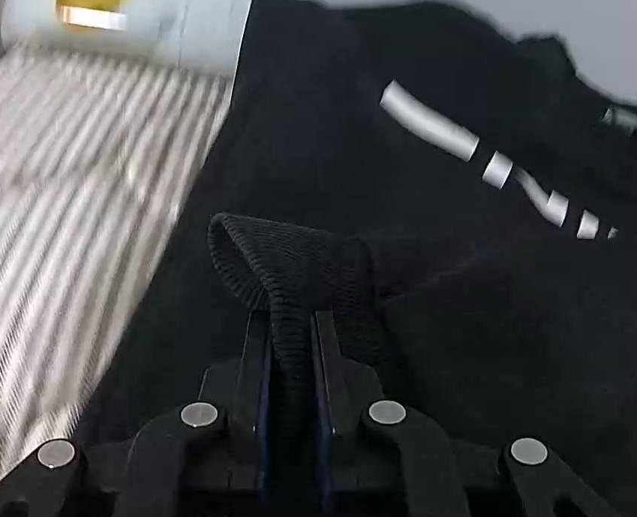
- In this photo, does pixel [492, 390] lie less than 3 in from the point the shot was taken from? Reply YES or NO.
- NO
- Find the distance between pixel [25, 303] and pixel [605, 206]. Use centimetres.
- about 30.8 cm
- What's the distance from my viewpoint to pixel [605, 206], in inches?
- about 9.8 in
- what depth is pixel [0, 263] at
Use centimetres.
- about 15.0 cm
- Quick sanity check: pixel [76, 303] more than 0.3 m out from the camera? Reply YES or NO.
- NO
